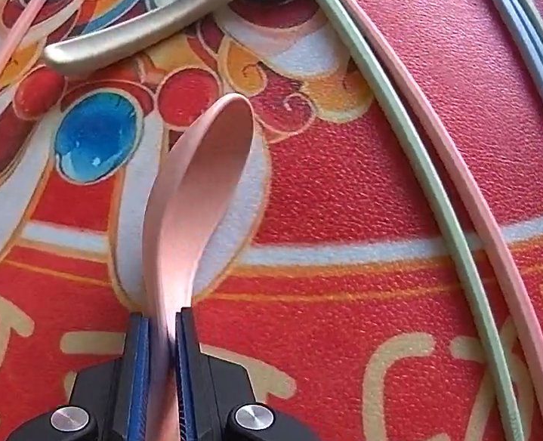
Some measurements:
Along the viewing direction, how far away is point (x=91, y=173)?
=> Looking through the camera, point (x=91, y=173) is about 0.156 metres away.
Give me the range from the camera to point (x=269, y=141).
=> The depth of point (x=269, y=141) is 0.158 metres.
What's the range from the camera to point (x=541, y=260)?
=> The distance between the lens and point (x=541, y=260) is 0.141 metres.
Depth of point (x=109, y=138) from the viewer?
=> The range from the camera to point (x=109, y=138) is 0.160 metres.
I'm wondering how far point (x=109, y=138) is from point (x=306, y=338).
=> Point (x=109, y=138) lies at a distance from point (x=306, y=338) of about 0.098 metres.
